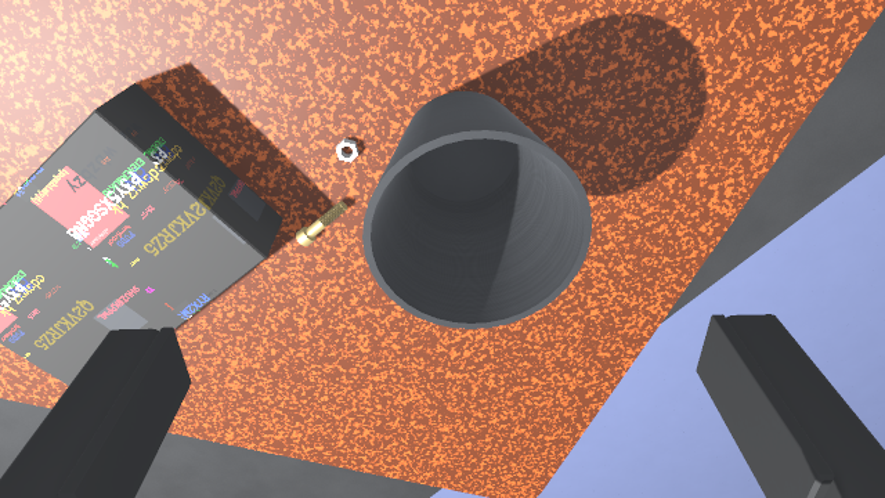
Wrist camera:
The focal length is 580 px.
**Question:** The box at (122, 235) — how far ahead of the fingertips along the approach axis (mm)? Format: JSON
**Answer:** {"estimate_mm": 150}

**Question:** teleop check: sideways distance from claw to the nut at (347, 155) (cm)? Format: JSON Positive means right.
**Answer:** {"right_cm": -4.5}

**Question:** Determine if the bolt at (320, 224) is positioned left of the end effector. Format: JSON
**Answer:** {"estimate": true}

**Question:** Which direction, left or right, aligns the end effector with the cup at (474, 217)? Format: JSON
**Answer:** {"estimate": "right"}

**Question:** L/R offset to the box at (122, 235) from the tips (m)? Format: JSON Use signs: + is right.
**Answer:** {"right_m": -0.146}

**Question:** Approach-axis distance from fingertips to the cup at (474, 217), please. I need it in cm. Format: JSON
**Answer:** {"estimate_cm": 17.4}

